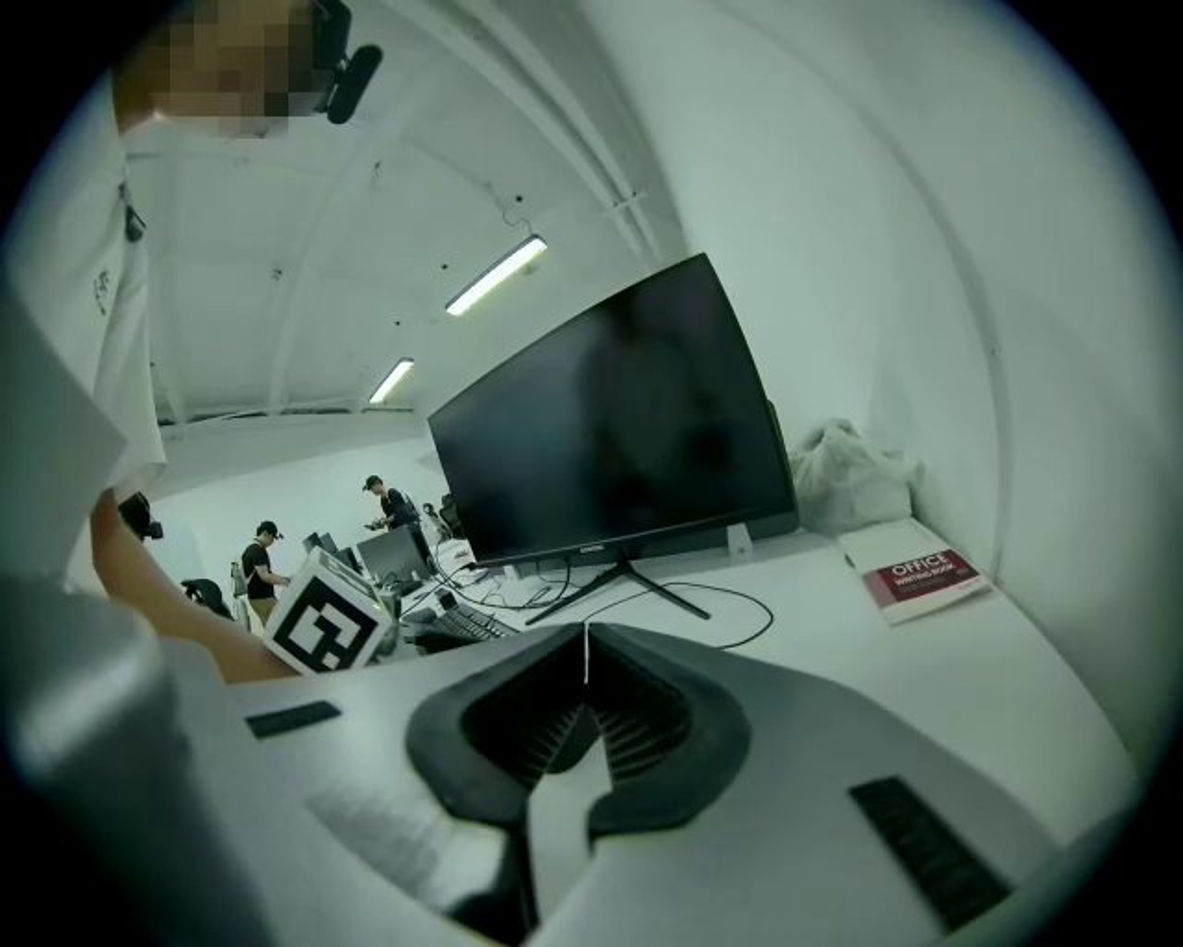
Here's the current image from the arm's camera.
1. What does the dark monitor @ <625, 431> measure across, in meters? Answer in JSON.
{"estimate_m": 0.358}
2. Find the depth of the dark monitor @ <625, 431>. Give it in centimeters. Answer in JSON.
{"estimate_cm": 38.5}
